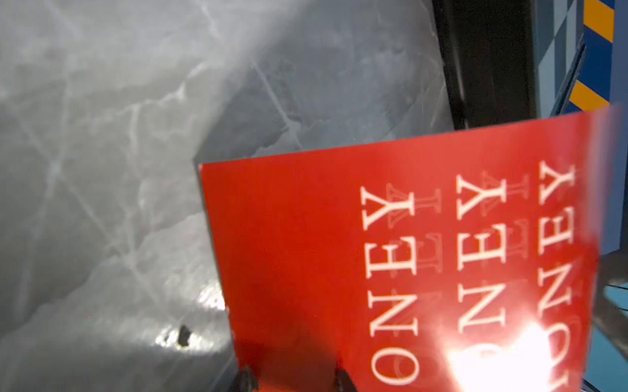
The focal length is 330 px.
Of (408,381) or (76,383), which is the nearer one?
(76,383)

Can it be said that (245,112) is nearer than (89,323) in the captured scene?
No

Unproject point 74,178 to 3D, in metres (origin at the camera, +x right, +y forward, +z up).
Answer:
(-0.047, 0.061, 0.003)

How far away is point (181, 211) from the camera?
0.078 metres

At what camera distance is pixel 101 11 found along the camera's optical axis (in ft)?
0.207

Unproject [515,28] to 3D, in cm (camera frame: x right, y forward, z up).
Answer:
(9.2, 15.9, 7.2)

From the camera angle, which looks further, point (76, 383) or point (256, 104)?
point (256, 104)

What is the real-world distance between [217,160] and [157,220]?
0.067ft

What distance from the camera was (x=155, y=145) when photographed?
0.072 m

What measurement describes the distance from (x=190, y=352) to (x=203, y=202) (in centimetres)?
3.7

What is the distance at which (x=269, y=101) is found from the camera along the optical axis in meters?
0.095

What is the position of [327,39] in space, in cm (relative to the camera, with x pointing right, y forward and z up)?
(0.4, 11.1, 4.9)

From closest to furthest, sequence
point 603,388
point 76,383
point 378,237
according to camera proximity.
point 76,383, point 378,237, point 603,388

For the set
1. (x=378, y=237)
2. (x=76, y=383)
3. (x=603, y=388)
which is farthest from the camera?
(x=603, y=388)

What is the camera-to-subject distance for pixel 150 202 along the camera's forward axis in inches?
2.85

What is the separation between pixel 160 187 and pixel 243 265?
29 mm

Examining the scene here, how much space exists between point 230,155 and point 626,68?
16.01 inches

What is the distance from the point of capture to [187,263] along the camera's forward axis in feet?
0.263

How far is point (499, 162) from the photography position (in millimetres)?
88

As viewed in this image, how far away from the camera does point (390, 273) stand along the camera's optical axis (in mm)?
91

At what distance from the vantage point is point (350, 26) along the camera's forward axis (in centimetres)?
11.9
